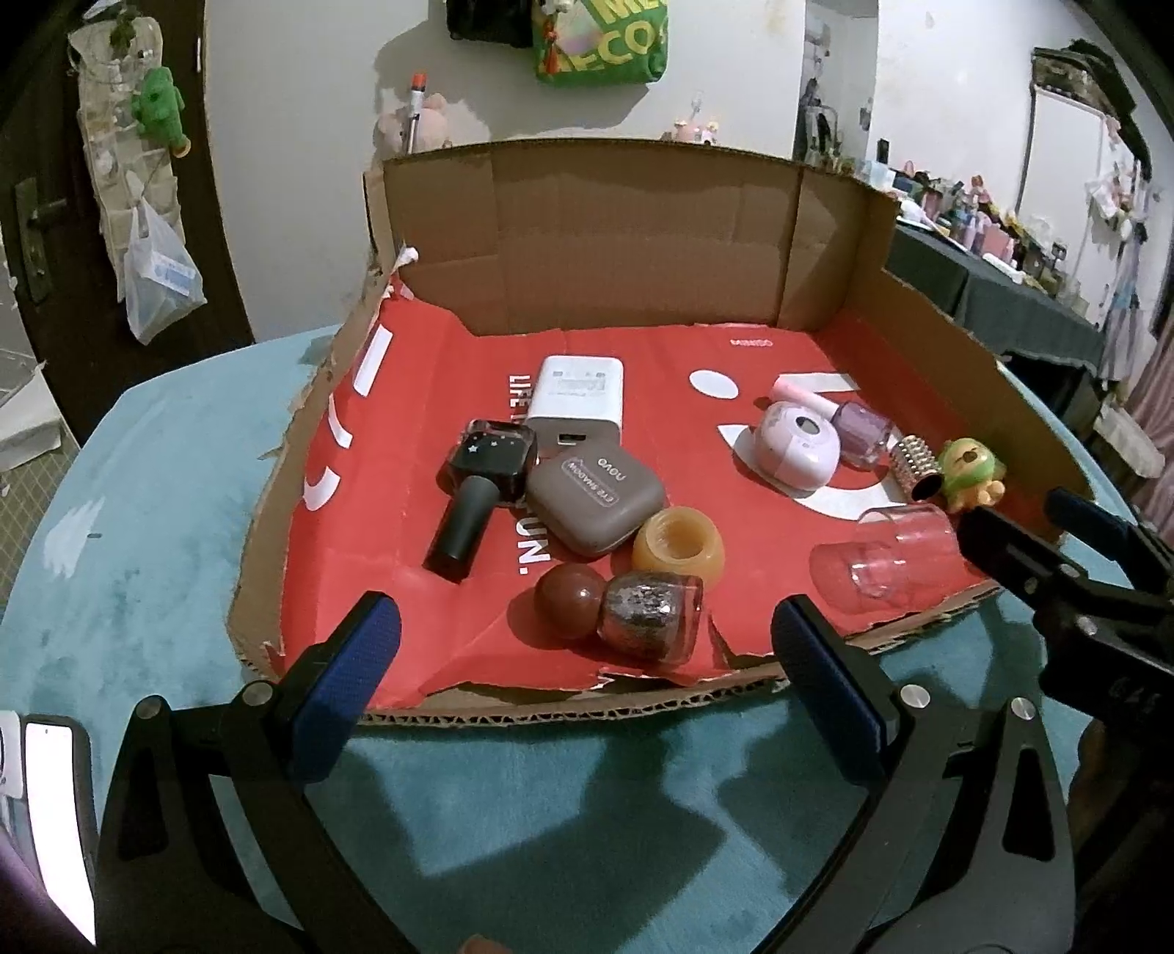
With only a small cloth at hand, which would be easier to cover completely, the brown case located at (593, 494) or the brown ball? Return JSON.
Answer:
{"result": "the brown ball"}
Taking the top-left corner as the origin, which would have the maximum y pixel coordinate, the white power bank or the brown ball? Return JSON.
Answer:
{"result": "the brown ball"}
With pixel rows counted downward from the top edge, which has the smaller row number, the white power bank or the brown ball? Return JSON.
Answer:
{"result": "the white power bank"}
Should a claim that the brown ball takes up less space than the brown case located at (593, 494) be corrected? Return JSON.
Answer:
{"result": "no"}
